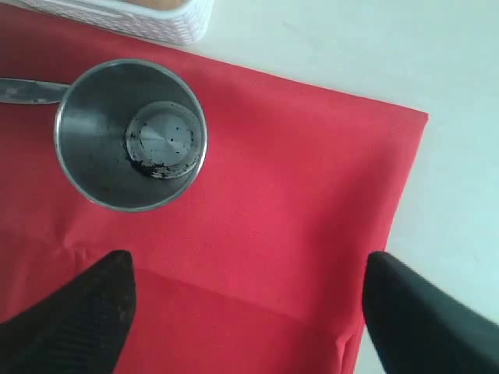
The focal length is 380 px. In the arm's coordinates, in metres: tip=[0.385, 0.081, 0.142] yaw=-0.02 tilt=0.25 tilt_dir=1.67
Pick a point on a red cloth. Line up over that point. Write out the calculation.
Red cloth: pixel (250, 264)
Where the gripper would land: (249, 192)
Offset right in the image ≈ 0.002 m
Offset up in the image ≈ -0.051 m
Image right, in the arm's axes = (cos(yaw), sin(yaw)) = (cos(-0.02), sin(-0.02)) = (1.000, -0.020)
Image up, in the arm's axes = (-sin(yaw), cos(yaw)) = (0.020, 1.000)
Move = offset right * image right + offset up * image up = 0.002 * (1.000, -0.020) + (-0.051) * (0.020, 1.000) = (0.001, -0.051) m
New position = tip + move = (0.385, 0.081) + (0.001, -0.051) = (0.386, 0.030) m
Distance to move = sqrt(0.001^2 + (-0.051)^2) = 0.051 m
Already lined up (within 0.02 m)? 0.051 >= 0.02, so no
